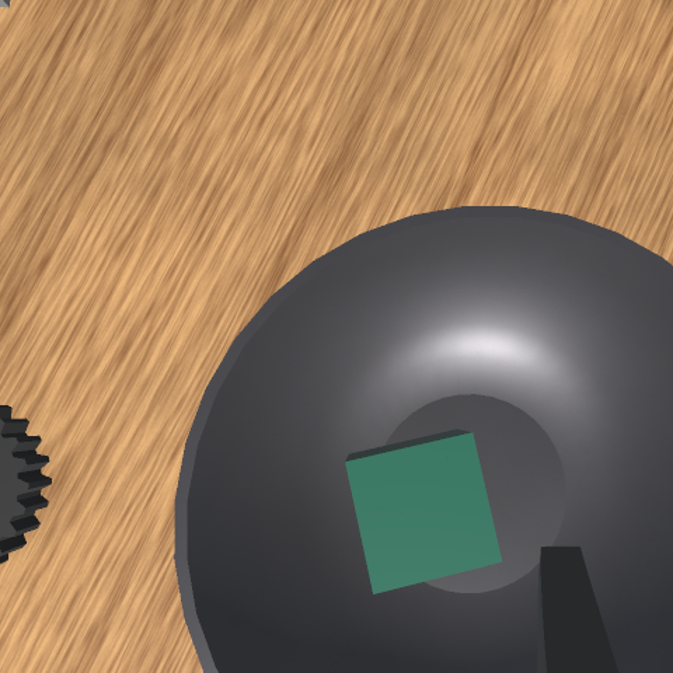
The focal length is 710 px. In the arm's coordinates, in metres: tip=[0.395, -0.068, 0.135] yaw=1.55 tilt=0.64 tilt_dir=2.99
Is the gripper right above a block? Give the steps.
Block: pixel (422, 509)
Spot straight below the gripper: (521, 492)
Gap right in the image ≈ -0.036 m
Gap up in the image ≈ 0.000 m
Image right, in the arm's axes = (cos(yaw), sin(yaw)) = (cos(1.55), sin(1.55)) = (0.021, 1.000)
Image up, in the arm's axes = (-sin(yaw), cos(yaw)) = (-1.000, 0.021)
Move = gap right × image right + gap up × image up = -0.036 × (0.021, 1.000) + 0.000 × (-1.000, 0.021) = (-0.001, -0.036) m
Target = tip + move = (0.395, -0.068) + (-0.001, -0.036) = (0.394, -0.104) m
Length of the move = √((-0.001)² + (-0.036)²) = 0.036 m
Lined up (within 0.02 m)? 0.036 ≥ 0.02, so no
